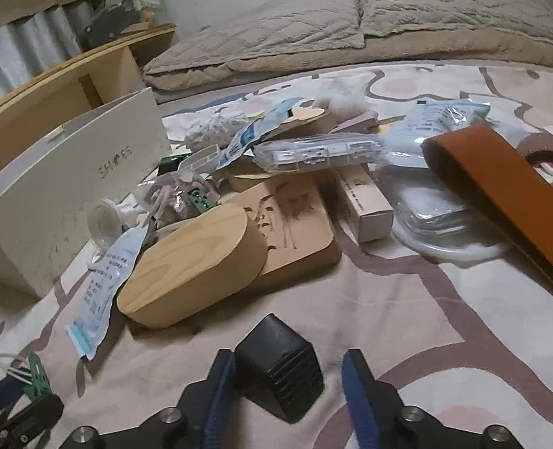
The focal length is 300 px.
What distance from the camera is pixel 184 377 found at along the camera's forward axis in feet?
0.392

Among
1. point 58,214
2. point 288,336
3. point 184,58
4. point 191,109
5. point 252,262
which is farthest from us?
point 184,58

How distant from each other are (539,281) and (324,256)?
0.106m

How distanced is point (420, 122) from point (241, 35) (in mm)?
823

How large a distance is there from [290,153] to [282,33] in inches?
30.61

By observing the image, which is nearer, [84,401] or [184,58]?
[84,401]

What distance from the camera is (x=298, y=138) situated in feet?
0.662

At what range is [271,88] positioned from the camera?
475 mm

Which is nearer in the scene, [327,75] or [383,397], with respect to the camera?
[383,397]

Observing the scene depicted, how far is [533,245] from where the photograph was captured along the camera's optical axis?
0.317 ft

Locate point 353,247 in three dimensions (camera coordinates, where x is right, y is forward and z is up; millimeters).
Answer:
(39, 152, -11)

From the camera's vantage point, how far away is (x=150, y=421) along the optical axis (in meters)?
0.065

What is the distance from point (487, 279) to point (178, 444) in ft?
0.446

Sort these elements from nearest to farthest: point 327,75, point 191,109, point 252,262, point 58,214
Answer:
point 252,262 < point 58,214 < point 327,75 < point 191,109

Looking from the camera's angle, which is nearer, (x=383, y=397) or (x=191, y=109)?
(x=383, y=397)

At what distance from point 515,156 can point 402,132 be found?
78 millimetres

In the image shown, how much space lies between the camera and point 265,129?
0.716 ft

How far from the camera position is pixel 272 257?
0.150 metres

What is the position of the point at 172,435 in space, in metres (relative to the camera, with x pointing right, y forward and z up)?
(-0.028, 0.061, -0.053)

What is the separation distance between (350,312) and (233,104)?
1.570 ft

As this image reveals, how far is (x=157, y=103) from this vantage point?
0.934 metres

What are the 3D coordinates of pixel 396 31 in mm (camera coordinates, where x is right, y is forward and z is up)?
(295, 630, 523)

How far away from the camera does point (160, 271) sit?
0.484ft
